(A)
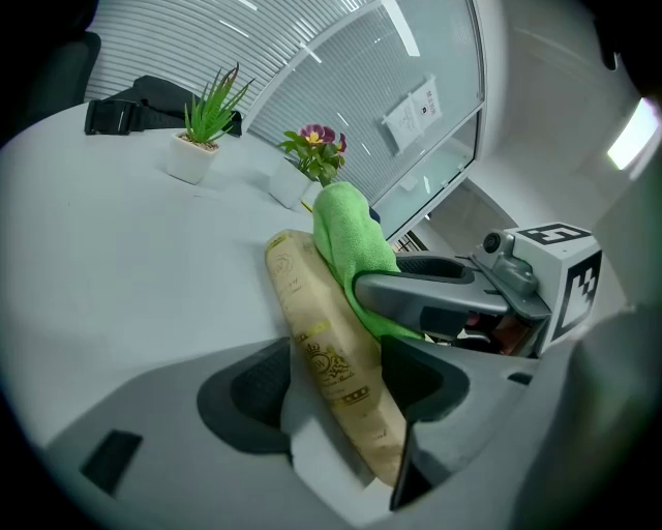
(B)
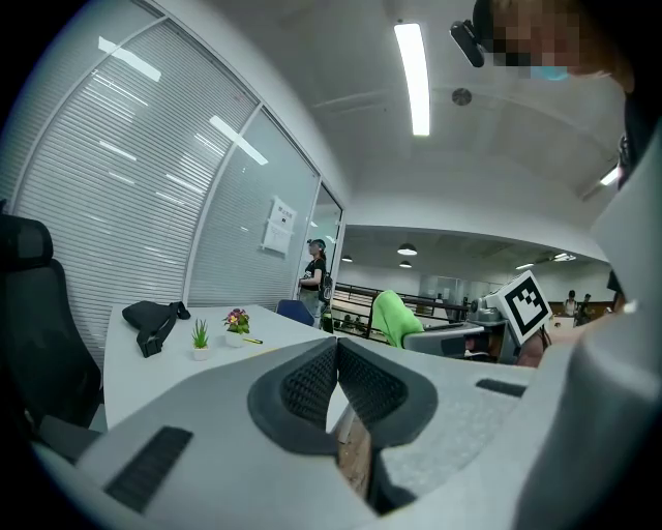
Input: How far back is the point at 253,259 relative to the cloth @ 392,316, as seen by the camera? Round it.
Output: approx. 1.00 metres
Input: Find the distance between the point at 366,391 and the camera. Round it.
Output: approx. 0.07 metres
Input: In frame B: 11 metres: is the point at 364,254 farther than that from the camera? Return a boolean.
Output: false
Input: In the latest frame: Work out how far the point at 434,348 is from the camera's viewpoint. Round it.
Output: approx. 0.15 metres
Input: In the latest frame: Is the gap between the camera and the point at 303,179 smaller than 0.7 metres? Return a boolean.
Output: false
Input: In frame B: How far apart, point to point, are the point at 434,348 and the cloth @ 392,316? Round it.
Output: approx. 0.07 metres
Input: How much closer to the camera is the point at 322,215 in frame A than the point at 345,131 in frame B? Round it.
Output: 2.11 metres
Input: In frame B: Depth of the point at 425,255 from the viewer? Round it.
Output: approx. 3.98 metres
